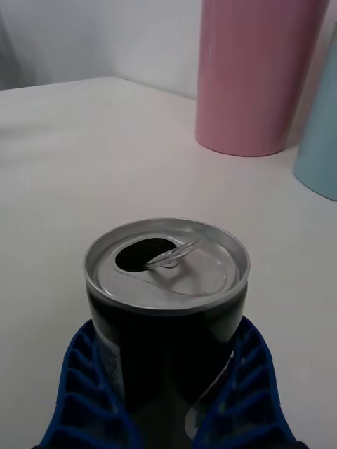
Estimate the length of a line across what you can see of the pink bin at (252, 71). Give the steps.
Actual span ≈ 14.0 cm
Edges: (198, 73), (303, 78)
Span in the image = √((303 − 198)² + (78 − 73)²) = 105 px
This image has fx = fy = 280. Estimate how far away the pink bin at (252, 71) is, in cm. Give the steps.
Distance from the camera = focal length × actual span / span in the image = 280 × 14.0 / 105 = 37.3 cm
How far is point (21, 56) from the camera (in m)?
1.427
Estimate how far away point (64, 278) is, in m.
0.221
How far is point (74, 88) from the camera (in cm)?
77.1
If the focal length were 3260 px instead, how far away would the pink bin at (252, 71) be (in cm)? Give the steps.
Distance from the camera = focal length × actual span / span in the image = 3260 × 14.0 / 105 = 434.7 cm
